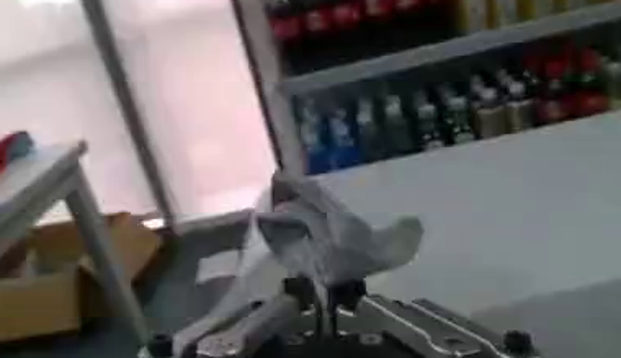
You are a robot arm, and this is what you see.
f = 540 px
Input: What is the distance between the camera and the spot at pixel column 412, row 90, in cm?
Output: Approx. 149.6 centimeters
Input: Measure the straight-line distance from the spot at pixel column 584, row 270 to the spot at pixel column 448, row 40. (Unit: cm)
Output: Approx. 101.9 centimeters
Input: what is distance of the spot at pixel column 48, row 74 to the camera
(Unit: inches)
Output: Approx. 79.5 inches
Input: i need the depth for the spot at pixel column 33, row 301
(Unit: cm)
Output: Approx. 178.9 centimeters
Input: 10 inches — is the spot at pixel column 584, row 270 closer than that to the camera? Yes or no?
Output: No
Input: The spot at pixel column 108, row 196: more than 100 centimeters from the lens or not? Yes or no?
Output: Yes
